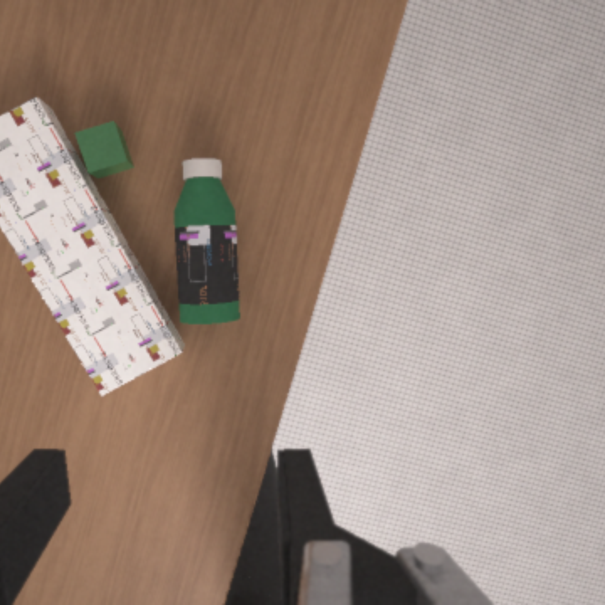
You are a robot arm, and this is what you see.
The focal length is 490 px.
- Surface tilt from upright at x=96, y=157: 90°
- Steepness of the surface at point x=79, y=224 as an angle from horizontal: 0°
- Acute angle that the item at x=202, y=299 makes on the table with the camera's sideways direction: 88°
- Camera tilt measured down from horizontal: 79°
